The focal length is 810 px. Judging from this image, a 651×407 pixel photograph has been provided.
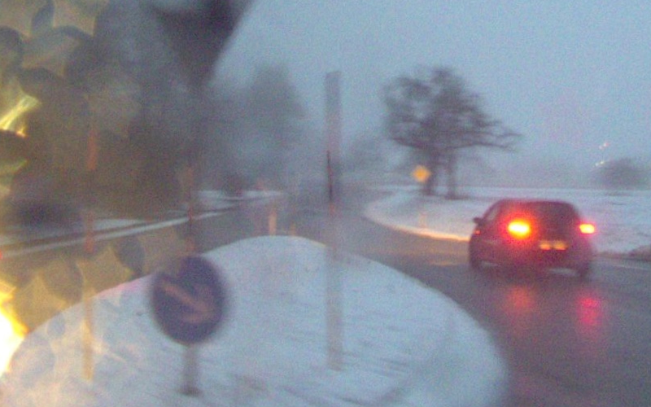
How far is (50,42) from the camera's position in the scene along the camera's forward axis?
48.0 metres

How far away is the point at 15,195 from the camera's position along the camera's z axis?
1511 inches

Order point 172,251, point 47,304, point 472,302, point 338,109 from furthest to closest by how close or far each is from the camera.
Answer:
1. point 47,304
2. point 472,302
3. point 338,109
4. point 172,251

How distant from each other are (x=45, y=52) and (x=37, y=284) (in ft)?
113

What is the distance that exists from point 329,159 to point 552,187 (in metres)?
8.87

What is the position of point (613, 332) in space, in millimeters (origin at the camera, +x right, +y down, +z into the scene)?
(3303, 1435, 9347)

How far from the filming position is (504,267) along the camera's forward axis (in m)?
15.1

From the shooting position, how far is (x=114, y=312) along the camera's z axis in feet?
33.5

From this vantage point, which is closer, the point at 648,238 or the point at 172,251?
the point at 172,251

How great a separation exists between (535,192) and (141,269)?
32.4ft

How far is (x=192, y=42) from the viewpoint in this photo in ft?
189

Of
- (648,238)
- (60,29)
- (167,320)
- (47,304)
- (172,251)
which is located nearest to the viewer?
(172,251)

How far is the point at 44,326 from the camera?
10550 millimetres

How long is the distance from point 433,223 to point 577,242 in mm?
28612

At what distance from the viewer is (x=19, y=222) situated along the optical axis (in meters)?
39.4

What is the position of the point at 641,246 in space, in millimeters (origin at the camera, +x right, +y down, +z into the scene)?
(9886, 1293, 25432)

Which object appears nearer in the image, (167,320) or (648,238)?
(167,320)

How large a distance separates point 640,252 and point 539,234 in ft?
28.9

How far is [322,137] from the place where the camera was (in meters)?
6.26

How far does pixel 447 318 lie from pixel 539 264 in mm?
4965

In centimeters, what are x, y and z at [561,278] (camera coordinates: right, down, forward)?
(406, 124, 1395)

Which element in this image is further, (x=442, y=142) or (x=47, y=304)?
(x=442, y=142)

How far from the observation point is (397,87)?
50782 mm
